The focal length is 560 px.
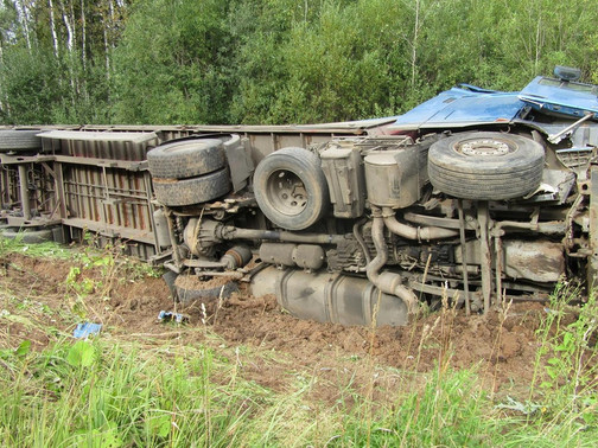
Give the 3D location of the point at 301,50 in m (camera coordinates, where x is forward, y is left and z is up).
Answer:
(12.65, -0.07, 3.95)

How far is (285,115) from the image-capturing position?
539 inches

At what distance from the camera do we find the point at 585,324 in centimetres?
389

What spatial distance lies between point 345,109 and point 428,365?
9.56 metres

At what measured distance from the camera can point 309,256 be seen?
18.8 feet

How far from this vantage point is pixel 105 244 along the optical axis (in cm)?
871

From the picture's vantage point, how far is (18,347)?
3.24 m

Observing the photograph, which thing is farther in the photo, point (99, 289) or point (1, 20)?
point (1, 20)

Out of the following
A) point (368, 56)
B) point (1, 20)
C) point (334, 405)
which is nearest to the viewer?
point (334, 405)

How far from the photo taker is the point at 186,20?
14.3m

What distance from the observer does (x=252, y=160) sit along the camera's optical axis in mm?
6513

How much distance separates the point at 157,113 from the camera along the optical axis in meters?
14.8

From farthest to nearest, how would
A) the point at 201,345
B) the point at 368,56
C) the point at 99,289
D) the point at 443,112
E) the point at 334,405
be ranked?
the point at 368,56
the point at 99,289
the point at 443,112
the point at 201,345
the point at 334,405

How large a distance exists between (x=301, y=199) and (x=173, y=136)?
248 cm

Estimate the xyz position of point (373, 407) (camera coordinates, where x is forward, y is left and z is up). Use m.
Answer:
(3.01, -0.40, -0.99)

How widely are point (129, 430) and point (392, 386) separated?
157 cm

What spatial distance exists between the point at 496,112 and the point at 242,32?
1104cm

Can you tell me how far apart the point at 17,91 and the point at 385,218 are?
17800 mm

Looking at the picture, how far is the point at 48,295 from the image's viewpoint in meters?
5.62

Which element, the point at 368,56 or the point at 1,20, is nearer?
the point at 368,56

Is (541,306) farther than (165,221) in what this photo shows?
No

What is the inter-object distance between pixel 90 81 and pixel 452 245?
18013 millimetres

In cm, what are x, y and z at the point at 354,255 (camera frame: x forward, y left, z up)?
(552, -55, -31)
